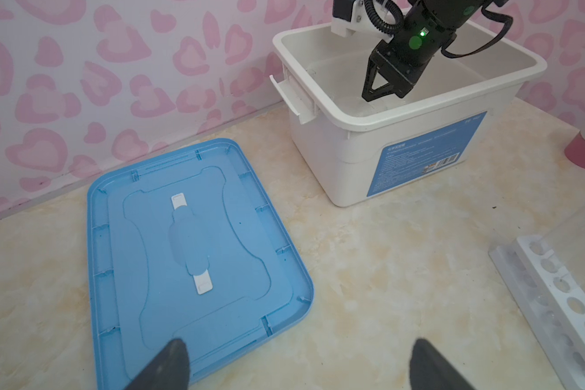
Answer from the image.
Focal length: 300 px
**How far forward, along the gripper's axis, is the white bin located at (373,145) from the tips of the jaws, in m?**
The white bin located at (373,145): 0.277 m.

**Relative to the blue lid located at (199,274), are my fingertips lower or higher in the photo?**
The fingertips are lower in the photo.

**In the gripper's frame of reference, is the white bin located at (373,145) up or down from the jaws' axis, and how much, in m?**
Shift 0.032 m down.

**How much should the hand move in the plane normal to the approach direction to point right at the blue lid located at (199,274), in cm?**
The gripper should go 12.0 cm left and 17.8 cm down.

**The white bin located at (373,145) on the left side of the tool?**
No

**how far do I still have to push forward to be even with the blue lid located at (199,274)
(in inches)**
Around 9.2 in to go.

